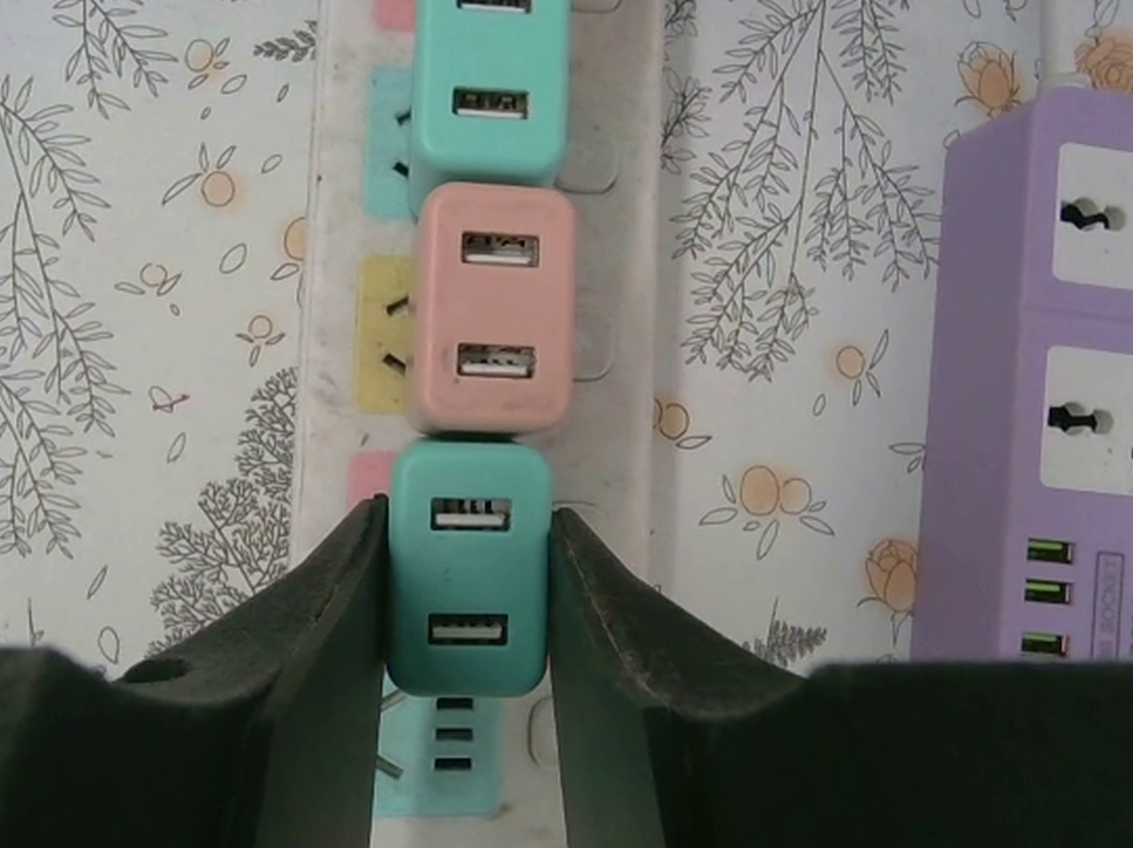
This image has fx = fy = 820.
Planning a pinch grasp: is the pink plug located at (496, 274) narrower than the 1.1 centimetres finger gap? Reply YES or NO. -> NO
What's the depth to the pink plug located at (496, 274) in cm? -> The camera is 13.1 centimetres from the pink plug located at (496, 274).
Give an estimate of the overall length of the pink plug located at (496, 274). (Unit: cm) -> I make the pink plug located at (496, 274) about 4.0 centimetres.
